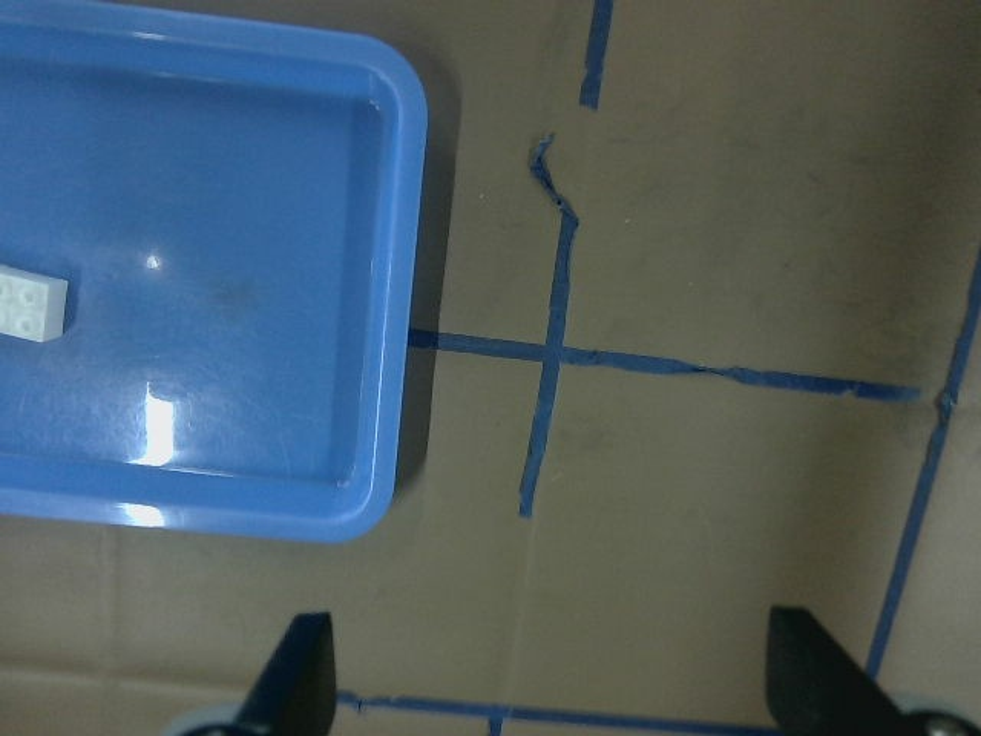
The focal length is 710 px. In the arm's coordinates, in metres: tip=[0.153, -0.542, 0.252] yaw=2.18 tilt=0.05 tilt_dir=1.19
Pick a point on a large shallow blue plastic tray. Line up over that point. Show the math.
Large shallow blue plastic tray: pixel (212, 172)
Spot straight below the gripper: (502, 400)
Gap right in the picture: about -0.152 m
Gap up in the picture: about 0.129 m
Picture right, in the arm's axes = (cos(yaw), sin(yaw)) = (cos(2.18), sin(2.18)) = (-0.572, 0.820)
Picture up, in the arm's axes = (-sin(yaw), cos(yaw)) = (-0.820, -0.572)
Move = gap right * picture right + gap up * picture up = -0.152 * (-0.572, 0.820) + 0.129 * (-0.820, -0.572) = (-0.019, -0.198) m
Goal = tip + move = (0.153, -0.542) + (-0.019, -0.198) = (0.134, -0.740) m
Distance to move = sqrt((-0.019)^2 + (-0.198)^2) = 0.199 m
Already lined up (within 0.02 m)? 0.199 >= 0.02, so no
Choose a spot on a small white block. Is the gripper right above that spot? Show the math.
Small white block: pixel (32, 298)
Spot straight below the gripper: (502, 400)
Gap right in the picture: about -0.247 m
Gap up in the picture: about 0.066 m
Picture right, in the arm's axes = (cos(yaw), sin(yaw)) = (cos(2.18), sin(2.18)) = (-0.572, 0.820)
Picture up, in the arm's axes = (-sin(yaw), cos(yaw)) = (-0.820, -0.572)
Move = gap right * picture right + gap up * picture up = -0.247 * (-0.572, 0.820) + 0.066 * (-0.820, -0.572) = (0.087, -0.240) m
Goal = tip + move = (0.153, -0.542) + (0.087, -0.240) = (0.240, -0.782) m
Distance to move = sqrt(0.087^2 + (-0.240)^2) = 0.255 m
Lined up (within 0.02 m)? 0.255 >= 0.02, so no
